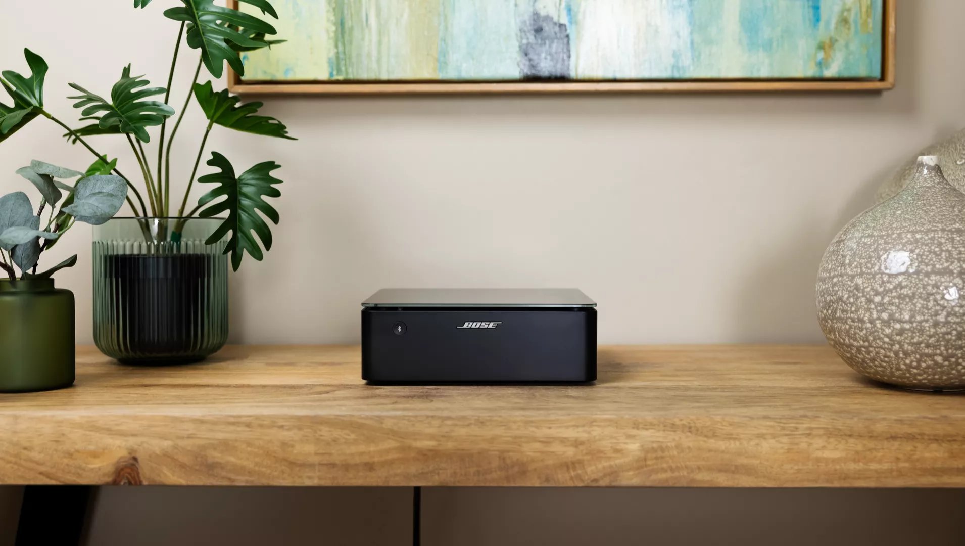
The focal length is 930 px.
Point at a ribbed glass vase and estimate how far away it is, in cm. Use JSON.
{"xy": [159, 291], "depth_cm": 96.9}
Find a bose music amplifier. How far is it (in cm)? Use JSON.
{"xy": [478, 335], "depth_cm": 84.7}
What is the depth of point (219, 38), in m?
0.93
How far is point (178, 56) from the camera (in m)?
1.13
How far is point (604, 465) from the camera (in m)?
0.75
